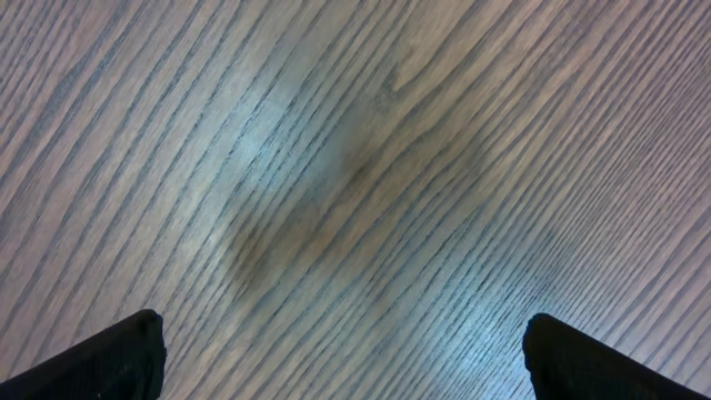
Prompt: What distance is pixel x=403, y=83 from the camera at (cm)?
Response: 16.4 cm

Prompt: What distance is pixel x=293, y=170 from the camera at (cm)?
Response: 16.7 cm

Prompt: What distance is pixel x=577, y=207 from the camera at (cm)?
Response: 17.5 cm

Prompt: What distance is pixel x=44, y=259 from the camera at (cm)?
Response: 16.7 cm

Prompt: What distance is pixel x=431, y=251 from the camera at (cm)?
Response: 17.5 cm

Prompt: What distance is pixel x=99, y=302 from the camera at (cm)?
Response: 17.1 cm

